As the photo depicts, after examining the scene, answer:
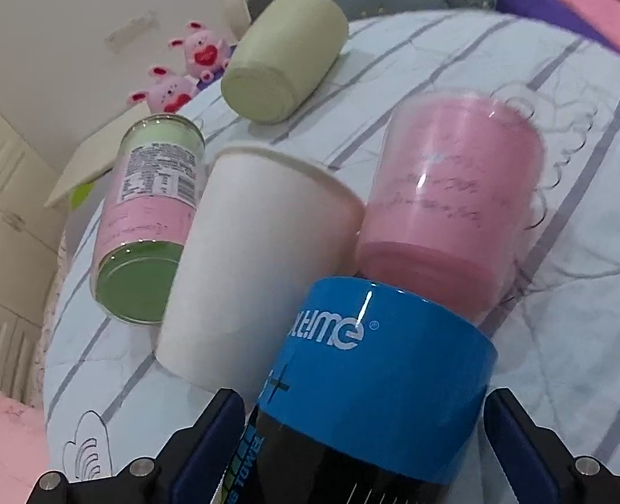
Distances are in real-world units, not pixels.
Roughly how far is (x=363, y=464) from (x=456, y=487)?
2.31 inches

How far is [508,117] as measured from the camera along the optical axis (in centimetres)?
10.6

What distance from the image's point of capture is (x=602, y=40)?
0.397 metres

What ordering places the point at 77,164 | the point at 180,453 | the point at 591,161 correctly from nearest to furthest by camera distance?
the point at 180,453
the point at 591,161
the point at 77,164

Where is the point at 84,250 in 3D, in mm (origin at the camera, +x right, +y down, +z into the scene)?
(-214, -8, 291)

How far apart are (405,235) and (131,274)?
123 millimetres

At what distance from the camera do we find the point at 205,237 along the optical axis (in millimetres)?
124

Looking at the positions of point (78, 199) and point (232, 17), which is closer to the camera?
point (232, 17)

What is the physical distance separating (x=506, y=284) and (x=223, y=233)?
0.111 metres

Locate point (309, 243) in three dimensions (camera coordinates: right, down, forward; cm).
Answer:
(0.0, -0.3, 12.2)

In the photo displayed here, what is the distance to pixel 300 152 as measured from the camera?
22.7cm

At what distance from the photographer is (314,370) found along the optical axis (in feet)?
0.270

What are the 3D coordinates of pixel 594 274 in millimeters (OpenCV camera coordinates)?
(116, 6, 114)

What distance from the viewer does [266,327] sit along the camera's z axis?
113 mm

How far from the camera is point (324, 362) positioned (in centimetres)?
8.2

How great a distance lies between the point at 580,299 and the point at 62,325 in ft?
1.143

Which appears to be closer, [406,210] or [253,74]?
[406,210]

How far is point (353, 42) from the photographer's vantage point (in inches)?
11.60

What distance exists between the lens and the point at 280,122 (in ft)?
0.847

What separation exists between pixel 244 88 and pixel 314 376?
0.219m

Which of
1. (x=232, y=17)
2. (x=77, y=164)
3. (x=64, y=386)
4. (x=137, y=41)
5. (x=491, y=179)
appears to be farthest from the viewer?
(x=77, y=164)

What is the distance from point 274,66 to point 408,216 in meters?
0.171

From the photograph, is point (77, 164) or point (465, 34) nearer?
point (465, 34)
